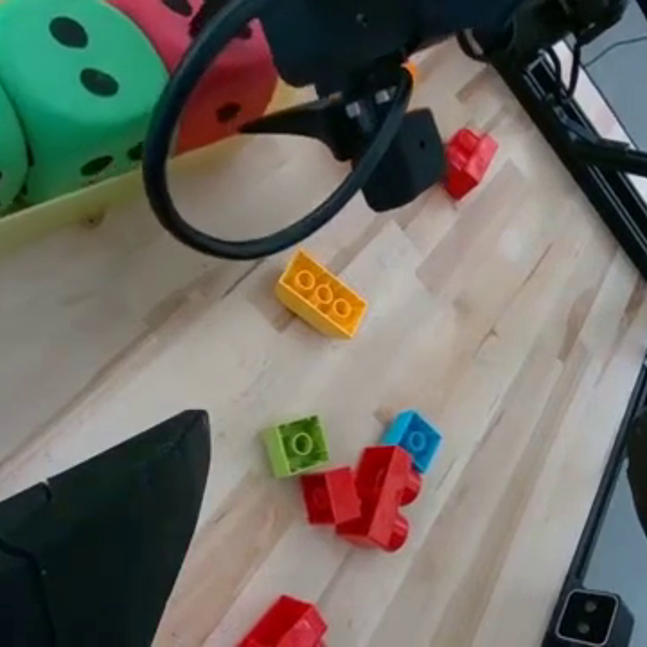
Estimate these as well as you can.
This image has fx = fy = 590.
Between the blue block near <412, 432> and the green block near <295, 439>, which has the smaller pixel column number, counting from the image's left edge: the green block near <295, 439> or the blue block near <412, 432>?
the green block
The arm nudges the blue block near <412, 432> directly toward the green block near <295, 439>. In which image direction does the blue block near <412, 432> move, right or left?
left
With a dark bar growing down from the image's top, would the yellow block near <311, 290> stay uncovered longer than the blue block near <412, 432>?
no
